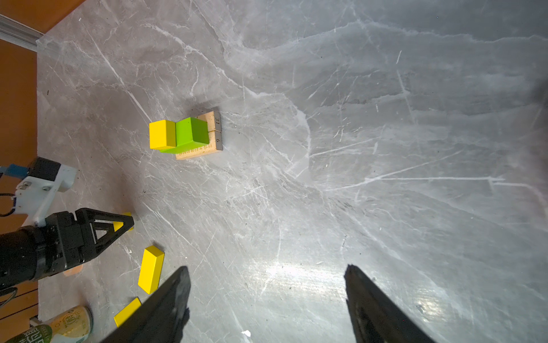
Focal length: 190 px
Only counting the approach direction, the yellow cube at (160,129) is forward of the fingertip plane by 166 millimetres.
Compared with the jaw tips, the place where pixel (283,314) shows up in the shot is lower.
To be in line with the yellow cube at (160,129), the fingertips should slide 126 millimetres left.
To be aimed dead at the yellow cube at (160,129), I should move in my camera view up.
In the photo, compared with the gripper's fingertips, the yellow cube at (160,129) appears higher.
